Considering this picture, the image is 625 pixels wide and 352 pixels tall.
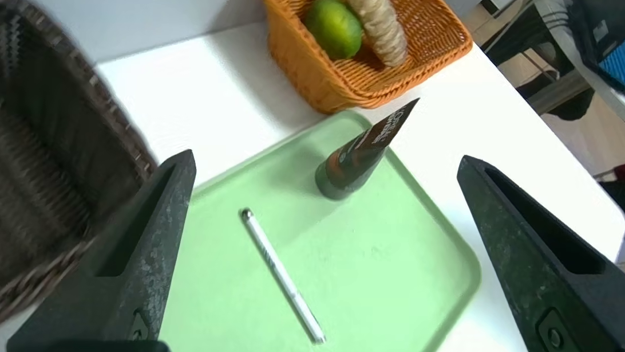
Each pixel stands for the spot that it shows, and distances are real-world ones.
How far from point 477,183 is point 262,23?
1.449ft

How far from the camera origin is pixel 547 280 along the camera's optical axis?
0.270ft

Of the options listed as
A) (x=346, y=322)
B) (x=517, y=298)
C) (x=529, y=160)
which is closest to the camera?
(x=517, y=298)

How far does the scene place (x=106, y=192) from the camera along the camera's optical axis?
10.62 inches

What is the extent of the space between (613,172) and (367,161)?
5.457 feet

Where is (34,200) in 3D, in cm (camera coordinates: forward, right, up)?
(27.9, -21.9, -2.0)

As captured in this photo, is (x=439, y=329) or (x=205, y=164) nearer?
(x=205, y=164)

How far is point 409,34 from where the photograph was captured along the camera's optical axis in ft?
1.901

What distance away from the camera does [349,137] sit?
1.519 ft

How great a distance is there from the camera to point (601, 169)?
7.087 feet

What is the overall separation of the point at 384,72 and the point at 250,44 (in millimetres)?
196

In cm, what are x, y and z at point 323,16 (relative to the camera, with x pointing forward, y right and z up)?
(44.5, 1.2, 19.2)

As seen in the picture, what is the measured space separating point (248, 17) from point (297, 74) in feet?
0.353

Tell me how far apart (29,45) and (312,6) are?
31.0 cm

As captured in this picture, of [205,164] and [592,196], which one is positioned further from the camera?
[592,196]

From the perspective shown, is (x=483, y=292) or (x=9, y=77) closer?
(x=9, y=77)

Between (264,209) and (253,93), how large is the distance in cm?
14.7

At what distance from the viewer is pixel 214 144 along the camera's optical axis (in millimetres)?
381

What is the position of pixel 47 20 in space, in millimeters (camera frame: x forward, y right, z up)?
(244, -182, 107)

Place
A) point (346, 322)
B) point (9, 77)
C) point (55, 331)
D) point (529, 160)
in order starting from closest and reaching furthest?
point (55, 331)
point (9, 77)
point (346, 322)
point (529, 160)

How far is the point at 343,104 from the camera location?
42.2 centimetres

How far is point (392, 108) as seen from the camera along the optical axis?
1.739 ft

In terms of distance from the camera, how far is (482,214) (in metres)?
0.113
